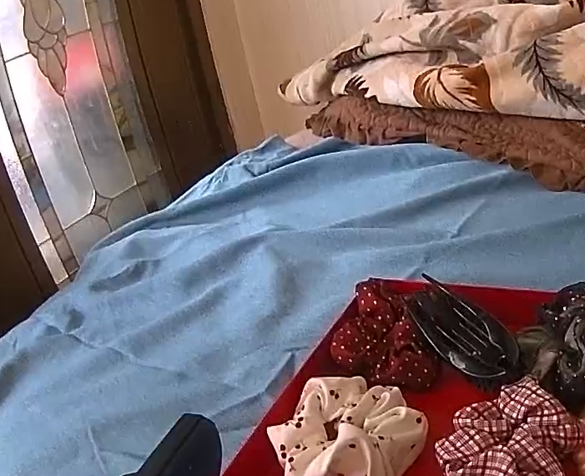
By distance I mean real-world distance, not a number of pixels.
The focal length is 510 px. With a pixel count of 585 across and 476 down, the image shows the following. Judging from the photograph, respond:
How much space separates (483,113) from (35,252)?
865 millimetres

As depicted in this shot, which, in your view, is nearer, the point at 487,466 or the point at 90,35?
the point at 487,466

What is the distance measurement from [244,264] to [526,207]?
0.317 meters

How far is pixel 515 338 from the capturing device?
28.6cm

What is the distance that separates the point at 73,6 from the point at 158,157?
0.415 meters

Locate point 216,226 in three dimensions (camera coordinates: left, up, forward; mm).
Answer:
(103, 16, 690)

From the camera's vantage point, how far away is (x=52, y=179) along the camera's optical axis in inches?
39.13

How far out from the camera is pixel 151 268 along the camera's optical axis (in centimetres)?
62.3

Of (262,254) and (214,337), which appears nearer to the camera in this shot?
(214,337)

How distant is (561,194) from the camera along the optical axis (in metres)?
0.536

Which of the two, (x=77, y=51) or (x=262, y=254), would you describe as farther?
(x=77, y=51)

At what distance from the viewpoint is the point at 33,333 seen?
1.791 ft

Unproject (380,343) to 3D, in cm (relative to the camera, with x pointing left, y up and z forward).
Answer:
(-6.1, -7.4, 35.0)

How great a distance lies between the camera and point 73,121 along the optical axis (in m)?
1.016

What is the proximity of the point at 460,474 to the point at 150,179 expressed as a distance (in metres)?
1.071

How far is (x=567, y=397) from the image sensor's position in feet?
0.815

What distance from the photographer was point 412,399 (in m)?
0.319
